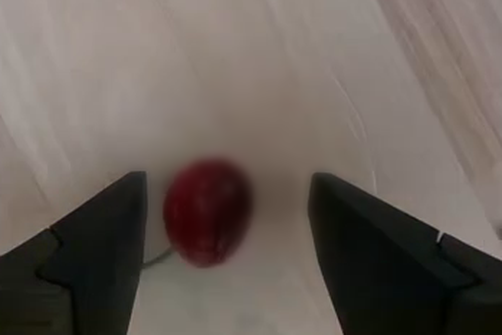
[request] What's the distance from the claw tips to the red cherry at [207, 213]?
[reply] 0.6 inches
